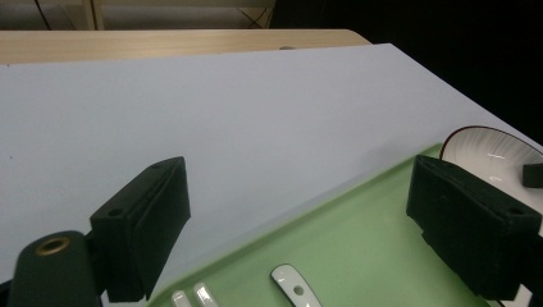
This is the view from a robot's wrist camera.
- If I'm looking through this camera, how far away is the spot at pixel column 177, row 184?
1: 8.4 cm 2: 13.0 cm 3: 20.3 cm 4: 5.4 cm
- 1
- Order the spot at pixel column 124, row 13 and the spot at pixel column 355, row 108 by distance to the camera: which is closest?
1: the spot at pixel column 124, row 13 2: the spot at pixel column 355, row 108
- 2
- Camera distance of the spot at pixel column 278, row 83?
1: 33.9 cm 2: 8.7 cm 3: 13.7 cm 4: 21.6 cm
- 1
- Estimate the distance between the camera and the spot at pixel column 363, row 179.
1: 26.8 cm 2: 55.7 cm
- 1
- Check which of the spot at pixel column 309, row 241 and the spot at pixel column 474, row 87 is farther from the camera.
1: the spot at pixel column 309, row 241 2: the spot at pixel column 474, row 87
- 2
